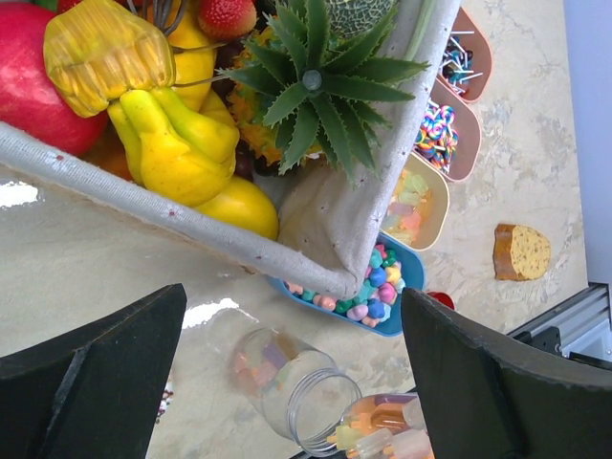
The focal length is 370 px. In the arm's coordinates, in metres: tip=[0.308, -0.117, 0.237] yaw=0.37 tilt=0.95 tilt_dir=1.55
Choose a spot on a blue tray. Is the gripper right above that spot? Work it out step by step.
Blue tray: pixel (413, 270)
Spot straight below the gripper: (186, 261)
Offset right in the picture ≈ 0.256 m
Offset up in the picture ≈ -0.017 m
Picture right, in the arm's axes = (cos(yaw), sin(yaw)) = (cos(0.37), sin(0.37)) = (0.932, 0.362)
Picture up, in the arm's axes = (-sin(yaw), cos(yaw)) = (-0.362, 0.932)
Move = offset right * picture right + offset up * picture up = 0.256 * (0.932, 0.362) + (-0.017) * (-0.362, 0.932) = (0.245, 0.077) m
Goal = tip + move = (0.308, -0.117) + (0.245, 0.077) = (0.553, -0.040) m
Distance to move = sqrt(0.245^2 + 0.077^2) = 0.257 m
Lined up (within 0.02 m)? 0.257 >= 0.02, so no
